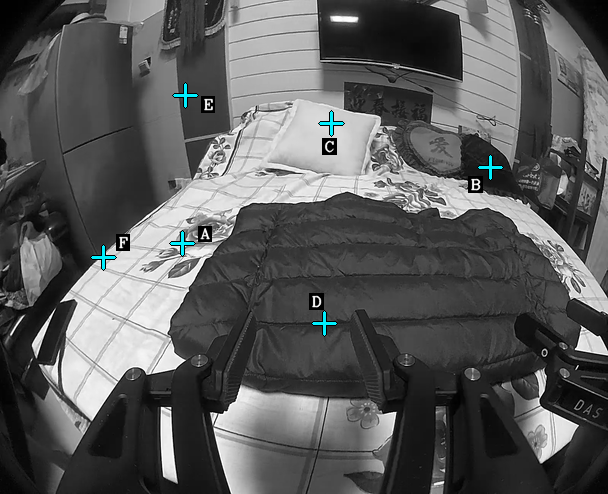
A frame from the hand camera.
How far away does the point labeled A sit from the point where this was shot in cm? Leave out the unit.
46

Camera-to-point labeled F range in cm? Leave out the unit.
43

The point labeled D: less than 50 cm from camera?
Yes.

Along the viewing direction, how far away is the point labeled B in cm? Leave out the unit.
91

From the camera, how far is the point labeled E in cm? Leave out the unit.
102

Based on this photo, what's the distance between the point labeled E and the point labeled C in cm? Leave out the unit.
95

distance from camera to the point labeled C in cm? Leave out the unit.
82

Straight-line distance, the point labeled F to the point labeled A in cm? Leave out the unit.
24

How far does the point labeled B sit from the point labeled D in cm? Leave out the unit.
134

